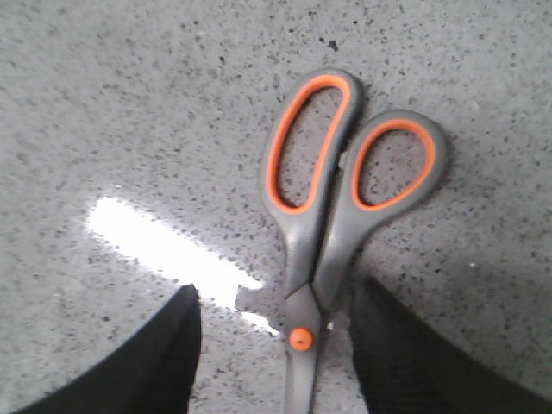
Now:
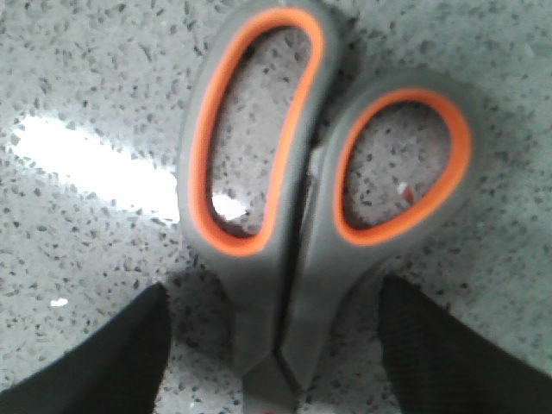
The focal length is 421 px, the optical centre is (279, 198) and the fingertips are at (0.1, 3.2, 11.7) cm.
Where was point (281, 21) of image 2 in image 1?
[327, 83]
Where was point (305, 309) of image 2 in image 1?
[331, 250]
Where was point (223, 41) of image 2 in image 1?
[294, 94]
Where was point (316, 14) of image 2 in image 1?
[347, 79]
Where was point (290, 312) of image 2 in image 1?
[321, 255]
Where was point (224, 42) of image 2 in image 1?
[294, 94]
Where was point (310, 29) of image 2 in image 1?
[343, 87]
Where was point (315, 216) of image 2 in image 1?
[340, 193]
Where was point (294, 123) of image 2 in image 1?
[330, 136]
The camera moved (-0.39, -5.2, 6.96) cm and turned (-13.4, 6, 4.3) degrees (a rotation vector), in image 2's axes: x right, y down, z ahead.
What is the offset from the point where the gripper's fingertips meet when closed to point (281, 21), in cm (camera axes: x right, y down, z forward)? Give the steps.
In image 1: (327, 83)
Lens distortion: small
With the camera's turn undone = (327, 83) rotated by (13.4, -6, -4.3) degrees = (272, -33)
Disparity in y = -33 - 21 = -54 px
Pixels from centre = -33 - 198 = -231 px
Depth = (focal length * move down - pixels from centre * move ahead) / disparity = (421 * (-5.2) - (-231) * 6.96) / (-54) = (-2189.2 - (-1607.76)) / (-54) = -581.44 / (-54) = 10.8 cm
Right of the camera = (x - centre x) * depth / focal length = (281 - 279) * 10.8 / 421 = 0.1 cm
Down from the camera = (y - centre y) * depth / focal length = (21 - 198) * 10.8 / 421 = -4.5 cm
Offset = (right, down, depth) - fingertips = (0.1, -4.5, 10.8) - (0.1, 3.2, 11.7) = (0.0, -7.7, -0.9) cm
Between the fingers? no
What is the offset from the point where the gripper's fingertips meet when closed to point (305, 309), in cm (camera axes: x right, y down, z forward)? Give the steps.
In image 1: (331, 250)
Lens distortion: small
With the camera's turn undone = (331, 250) rotated by (13.4, -6, -4.3) degrees = (286, 149)
Disparity in y = 149 - 309 = -160 px
Pixels from centre = 149 - 198 = -49 px
Depth = (focal length * move down - pixels from centre * move ahead) / disparity = (421 * (-5.2) - (-49) * 6.96) / (-160) = (-2189.2 - (-341.04)) / (-160) = -1848.16 / (-160) = 11.6 cm
Right of the camera = (x - centre x) * depth / focal length = (305 - 279) * 11.6 / 421 = 0.7 cm
Down from the camera = (y - centre y) * depth / focal length = (309 - 198) * 11.6 / 421 = 3.1 cm
Offset = (right, down, depth) - fingertips = (0.7, 3.1, 11.6) - (0.1, 3.2, 11.7) = (0.6, -0.1, -0.1) cm
Between the fingers? yes
